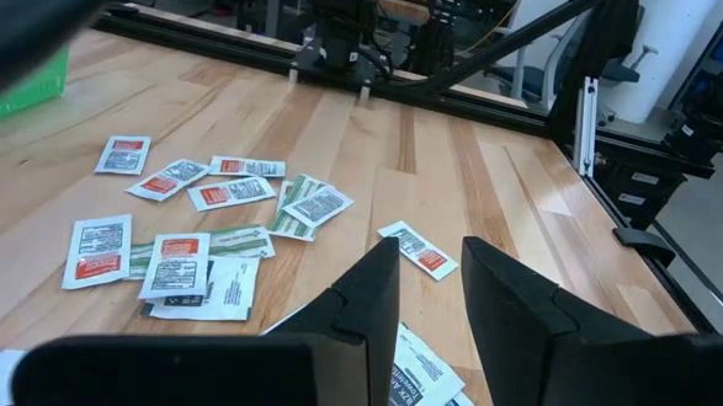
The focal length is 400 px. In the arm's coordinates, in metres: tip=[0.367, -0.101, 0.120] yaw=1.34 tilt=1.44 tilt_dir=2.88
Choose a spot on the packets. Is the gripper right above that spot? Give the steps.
Packets: pixel (185, 249)
Going straight down, the gripper lands: below the image
Gap right in the image: about -0.129 m
Gap up in the image: about 0.123 m
Image right, in the arm's axes = (cos(yaw), sin(yaw)) = (cos(1.34), sin(1.34)) = (0.229, 0.973)
Image up, in the arm's axes = (-sin(yaw), cos(yaw)) = (-0.973, 0.229)
Move = gap right * image right + gap up * image up = -0.129 * (0.229, 0.973) + 0.123 * (-0.973, 0.229) = (-0.149, -0.097) m
Goal = tip + move = (0.367, -0.101) + (-0.149, -0.097) = (0.218, -0.198) m
Distance to move = sqrt((-0.149)^2 + (-0.097)^2) = 0.178 m
Lined up (within 0.02 m)? 0.178 >= 0.02, so no
